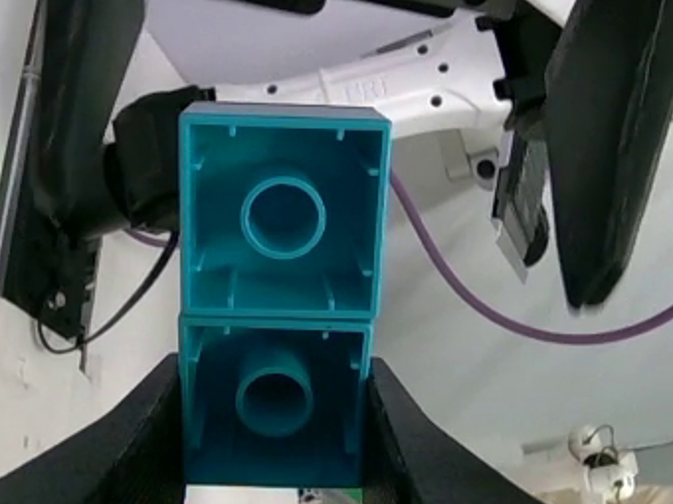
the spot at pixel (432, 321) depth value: 1.593 m
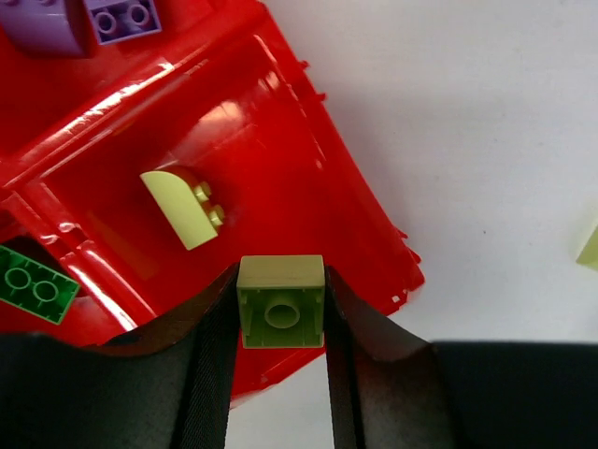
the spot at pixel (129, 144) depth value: 0.164 m
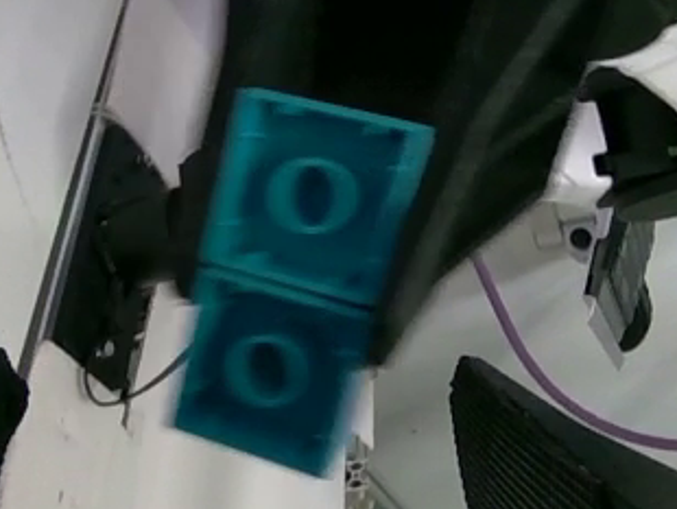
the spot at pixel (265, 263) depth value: 0.148 m
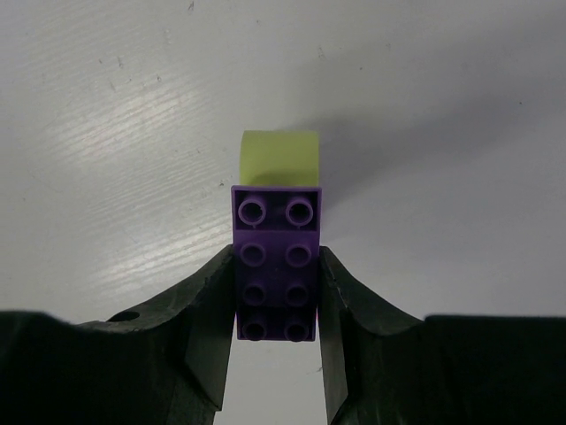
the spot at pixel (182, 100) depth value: 0.199 m
